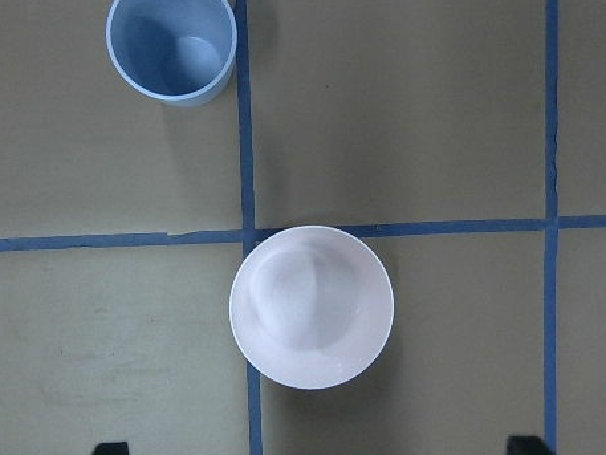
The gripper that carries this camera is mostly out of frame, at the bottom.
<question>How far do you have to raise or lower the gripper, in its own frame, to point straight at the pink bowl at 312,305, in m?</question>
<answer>Go 0.037 m down.</answer>
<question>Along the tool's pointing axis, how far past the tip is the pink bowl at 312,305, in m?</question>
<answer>The pink bowl at 312,305 is 0.323 m ahead.</answer>
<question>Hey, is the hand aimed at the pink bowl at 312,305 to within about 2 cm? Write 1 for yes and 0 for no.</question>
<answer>0</answer>
